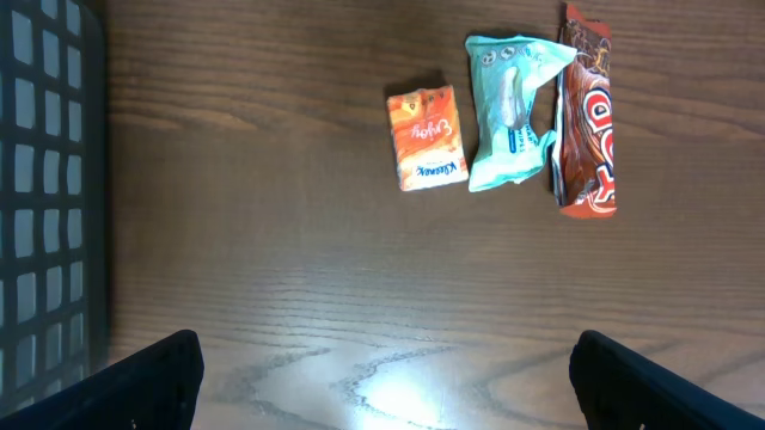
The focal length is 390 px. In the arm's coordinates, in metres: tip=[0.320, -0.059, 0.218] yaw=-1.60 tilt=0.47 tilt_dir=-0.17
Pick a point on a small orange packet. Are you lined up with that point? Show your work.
Small orange packet: pixel (421, 109)
Going straight down, the gripper lands at: (365, 258)
Gap right in the image ≈ 0.041 m
Gap up in the image ≈ 0.116 m
Image right, in the arm's axes = (cos(yaw), sin(yaw)) = (cos(-1.60), sin(-1.60)) = (-0.029, -1.000)
Image up, in the arm's axes = (-sin(yaw), cos(yaw)) = (1.000, -0.029)
Move = gap right * image right + gap up * image up = 0.041 * (-0.029, -1.000) + 0.116 * (1.000, -0.029) = (0.115, -0.044) m
New position = tip + move = (0.320, -0.059) + (0.115, -0.044) = (0.435, -0.103) m
Distance to move = sqrt(0.115^2 + (-0.044)^2) = 0.123 m
Lined up (within 0.02 m)? 0.123 >= 0.02, so no
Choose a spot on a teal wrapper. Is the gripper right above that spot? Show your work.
Teal wrapper: pixel (519, 61)
Going straight down, the gripper lands at: (365, 258)
Gap right in the image ≈ 0.111 m
Gap up in the image ≈ 0.150 m
Image right, in the arm's axes = (cos(yaw), sin(yaw)) = (cos(-1.60), sin(-1.60)) = (-0.029, -1.000)
Image up, in the arm's axes = (-sin(yaw), cos(yaw)) = (1.000, -0.029)
Move = gap right * image right + gap up * image up = 0.111 * (-0.029, -1.000) + 0.150 * (1.000, -0.029) = (0.147, -0.115) m
New position = tip + move = (0.320, -0.059) + (0.147, -0.115) = (0.467, -0.174) m
Distance to move = sqrt(0.147^2 + (-0.115)^2) = 0.187 m
Lined up (within 0.02 m)? 0.187 >= 0.02, so no
